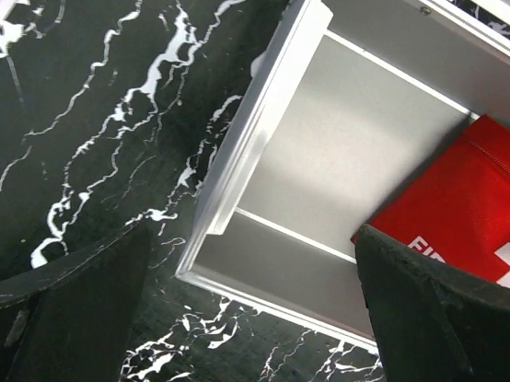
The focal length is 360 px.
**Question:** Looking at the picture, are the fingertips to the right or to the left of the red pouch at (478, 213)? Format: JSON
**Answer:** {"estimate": "left"}

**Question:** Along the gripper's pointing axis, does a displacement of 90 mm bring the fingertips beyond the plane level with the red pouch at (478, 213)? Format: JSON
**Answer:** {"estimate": true}

